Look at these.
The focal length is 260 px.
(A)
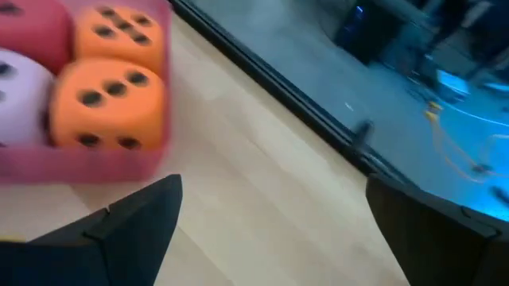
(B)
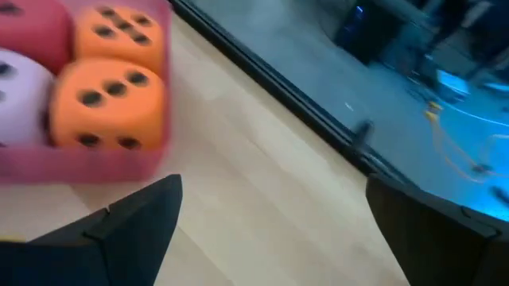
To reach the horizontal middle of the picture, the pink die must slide right.
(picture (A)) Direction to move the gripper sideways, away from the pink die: right.
